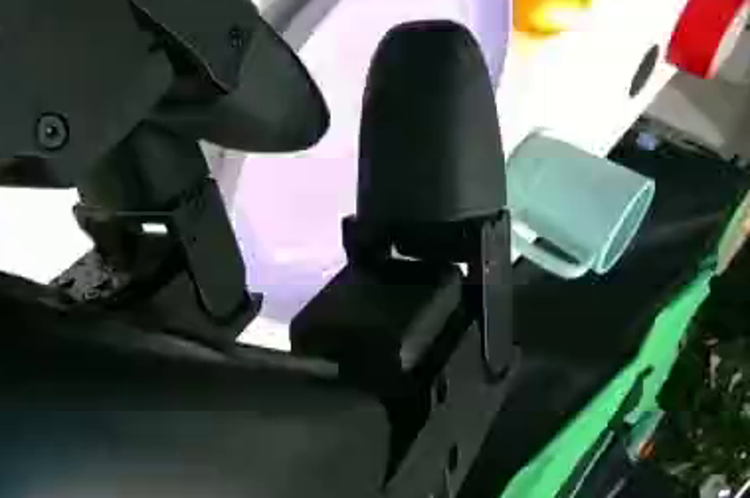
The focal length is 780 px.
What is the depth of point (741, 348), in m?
4.070
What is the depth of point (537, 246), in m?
0.610
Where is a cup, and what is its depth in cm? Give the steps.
Position in the image: (584, 202)
Edges: (543, 268), (591, 155)
Apparent size = √((591 − 543)² + (268 − 155)²) = 123 px
True size ≈ 9.3 cm
Depth = focal length × true size ÷ apparent size = 780 × 9.3 ÷ 123 = 59.0 cm
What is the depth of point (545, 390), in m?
0.987
